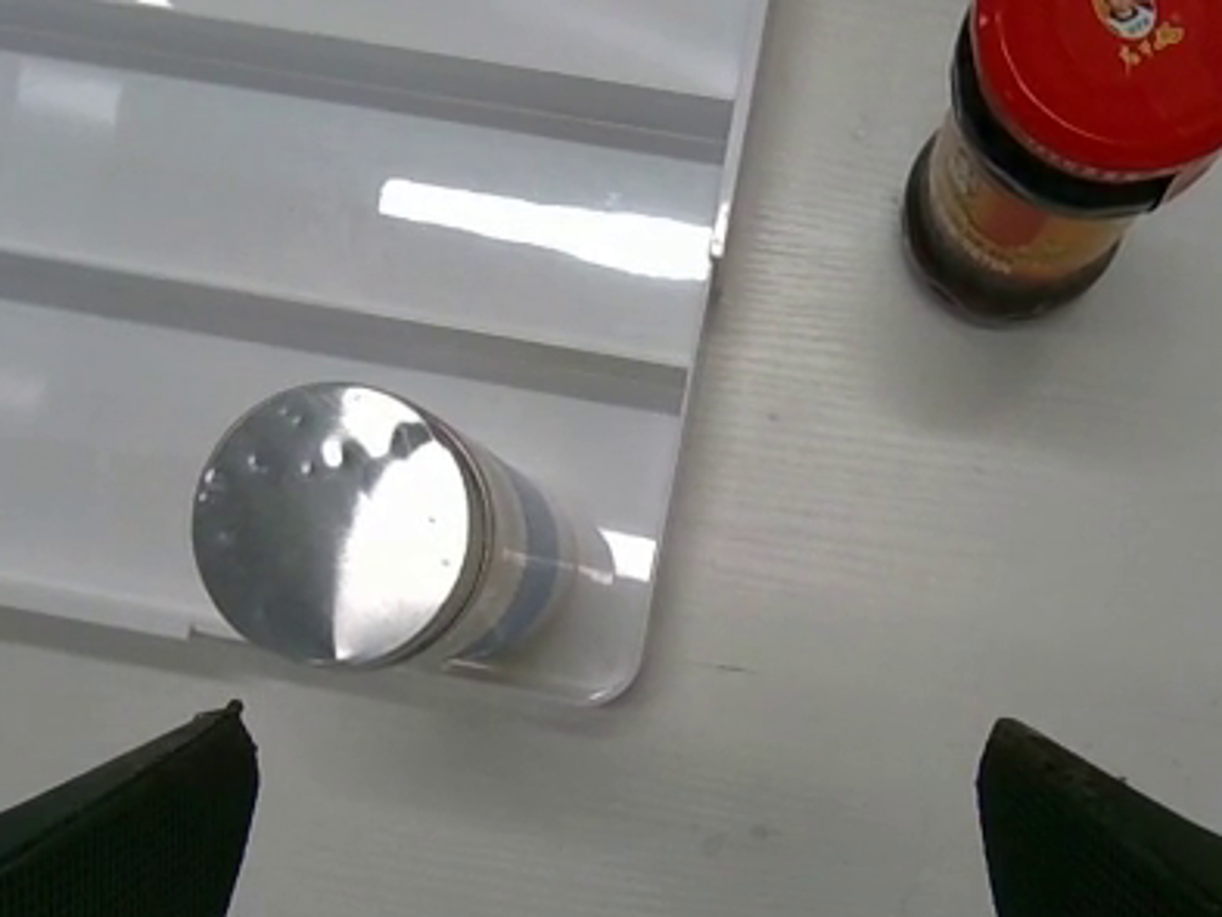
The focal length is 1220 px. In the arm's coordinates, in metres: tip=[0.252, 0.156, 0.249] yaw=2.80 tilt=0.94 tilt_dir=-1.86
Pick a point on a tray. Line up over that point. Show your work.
Tray: at (222, 125)
Where the gripper would land: (703, 701)
Offset right in the image ≈ -0.157 m
Offset up in the image ≈ 0.186 m
Image right, in the arm's axes = (cos(yaw), sin(yaw)) = (cos(2.80), sin(2.80)) = (-0.942, 0.335)
Image up, in the arm's axes = (-sin(yaw), cos(yaw)) = (-0.335, -0.942)
Move = offset right · image right + offset up · image up = -0.157 · (-0.942, 0.335) + 0.186 · (-0.335, -0.942) = (0.086, -0.228) m
Target = tip + move = (0.252, 0.156) + (0.086, -0.228) = (0.338, -0.072) m
Length of the move = √(0.086² + (-0.228)²) = 0.244 m
Lined up to begin with (within 0.02 m)? 0.244 ≥ 0.02, so no
